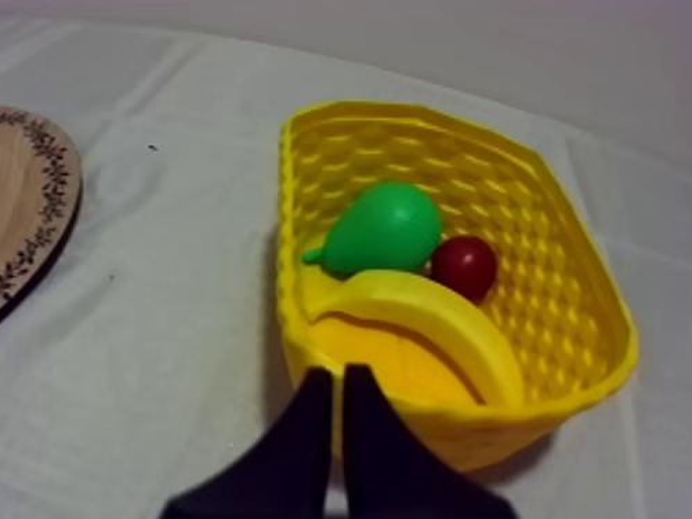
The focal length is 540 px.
<question>Where along the depth axis is the pear at [384, 228], counting from the camera?
(A) 333 mm
(B) 494 mm</question>
<answer>A</answer>
<question>Where along the depth axis is the spot at [202, 246], counting from the camera?
(A) 166 mm
(B) 356 mm
(C) 766 mm
(D) 1646 mm</question>
<answer>B</answer>
<question>Where along the depth axis is the spot at [508, 247], counting from the camera?
(A) 221 mm
(B) 354 mm</question>
<answer>B</answer>
<question>Where along the depth axis is the spot at [495, 331], counting from the camera?
(A) 495 mm
(B) 314 mm</question>
<answer>B</answer>
